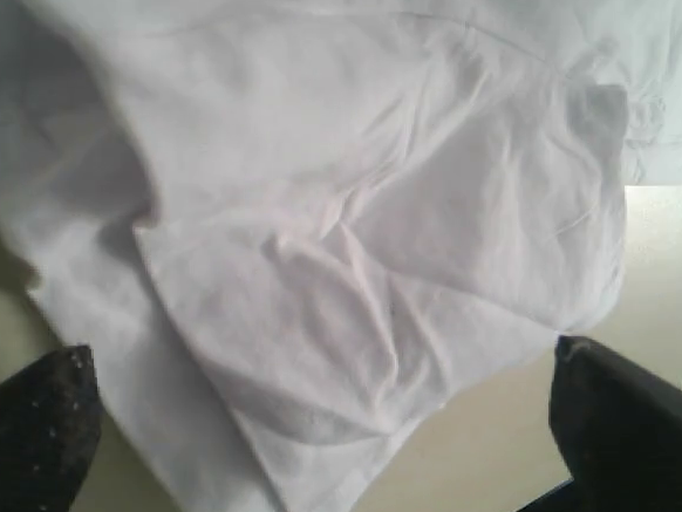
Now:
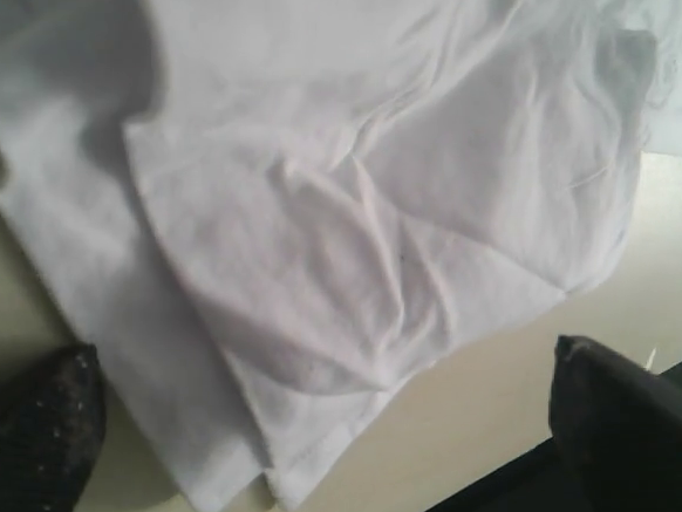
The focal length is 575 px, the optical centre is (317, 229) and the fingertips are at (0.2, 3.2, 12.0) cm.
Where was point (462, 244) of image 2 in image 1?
[449, 296]
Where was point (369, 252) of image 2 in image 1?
[360, 310]
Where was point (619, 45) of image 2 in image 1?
[590, 99]
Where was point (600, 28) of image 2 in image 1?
[569, 86]
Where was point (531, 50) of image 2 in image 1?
[502, 115]
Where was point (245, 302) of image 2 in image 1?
[248, 365]
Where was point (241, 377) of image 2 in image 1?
[249, 433]
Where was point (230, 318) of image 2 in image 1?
[235, 380]
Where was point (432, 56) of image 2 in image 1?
[404, 133]
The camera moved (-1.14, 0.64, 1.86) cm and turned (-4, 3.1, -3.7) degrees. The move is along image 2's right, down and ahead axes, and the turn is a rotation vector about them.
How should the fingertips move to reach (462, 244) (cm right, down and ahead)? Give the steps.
In image 1: (449, 296)
Lens distortion: small
Without the rotation = (449, 296) rotated by (4, -3.1, 3.7) degrees = (413, 262)
Disparity in x = 413 - 462 = -49 px
Pixels from centre = 413 - 317 = 96 px
Depth = (focal length × move right - pixels from centre × move ahead) / disparity = (575 × (-1.14) - 96 × 1.86) / (-49) = (-655.5 - 178.56) / (-49) = -834.06 / (-49) = 17.0 cm
Right of the camera = (x - centre x) × depth / focal length = (462 - 317) × 17.0 / 575 = 4.3 cm
Down from the camera = (y - centre y) × depth / focal length = (244 - 229) × 17.0 / 575 = 0.4 cm
Offset = (right, down, depth) - fingertips = (4.3, 0.4, 17.0) - (0.2, 3.2, 12.0) = (4.1, -2.8, 5.0) cm
Between the fingers? no
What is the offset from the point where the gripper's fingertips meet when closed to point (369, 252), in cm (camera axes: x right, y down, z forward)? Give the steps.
In image 1: (360, 310)
Lens distortion: small
Without the rotation = (360, 310) rotated by (4, -3.1, 3.7) degrees = (325, 271)
Disparity in x = 325 - 369 = -44 px
Pixels from centre = 325 - 317 = 8 px
Depth = (focal length × move right - pixels from centre × move ahead) / disparity = (575 × (-1.14) - 8 × 1.86) / (-44) = (-655.5 - 14.88) / (-44) = -670.38 / (-44) = 15.2 cm
Right of the camera = (x - centre x) × depth / focal length = (369 - 317) × 15.2 / 575 = 1.4 cm
Down from the camera = (y - centre y) × depth / focal length = (252 - 229) × 15.2 / 575 = 0.6 cm
Offset = (right, down, depth) - fingertips = (1.4, 0.6, 15.2) - (0.2, 3.2, 12.0) = (1.2, -2.6, 3.2) cm
Between the fingers? no
